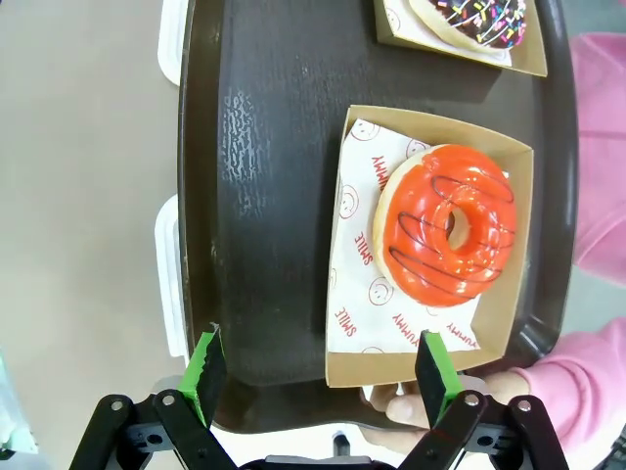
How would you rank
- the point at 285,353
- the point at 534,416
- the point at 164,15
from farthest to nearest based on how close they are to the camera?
the point at 164,15
the point at 285,353
the point at 534,416

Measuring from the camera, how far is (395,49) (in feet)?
0.639

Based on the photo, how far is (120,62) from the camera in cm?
31.9

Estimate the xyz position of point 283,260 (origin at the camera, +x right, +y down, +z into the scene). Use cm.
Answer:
(-1.7, 1.0, 19.9)

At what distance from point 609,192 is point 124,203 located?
0.606 metres

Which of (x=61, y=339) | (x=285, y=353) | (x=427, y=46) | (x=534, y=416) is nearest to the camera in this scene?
(x=534, y=416)

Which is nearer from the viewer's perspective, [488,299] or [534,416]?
[534,416]

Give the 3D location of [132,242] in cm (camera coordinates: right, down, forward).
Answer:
(-20.0, -0.1, 35.7)

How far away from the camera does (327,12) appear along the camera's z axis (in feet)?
0.594

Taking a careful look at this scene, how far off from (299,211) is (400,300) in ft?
0.254

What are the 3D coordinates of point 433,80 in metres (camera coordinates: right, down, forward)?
(0.078, -0.105, 0.204)

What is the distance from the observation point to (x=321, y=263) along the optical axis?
20.5 centimetres

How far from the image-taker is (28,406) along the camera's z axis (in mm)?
339

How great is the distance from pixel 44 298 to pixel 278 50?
381 mm

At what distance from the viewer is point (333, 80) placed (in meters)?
0.188

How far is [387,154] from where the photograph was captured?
18.1 centimetres

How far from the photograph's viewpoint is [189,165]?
0.515 feet

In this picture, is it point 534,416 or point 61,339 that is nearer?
point 534,416

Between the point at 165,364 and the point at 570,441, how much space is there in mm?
426

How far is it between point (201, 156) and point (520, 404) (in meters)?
0.169

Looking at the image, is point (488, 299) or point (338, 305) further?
point (488, 299)

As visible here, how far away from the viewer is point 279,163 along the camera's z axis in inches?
7.44

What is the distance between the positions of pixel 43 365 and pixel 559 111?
0.620m
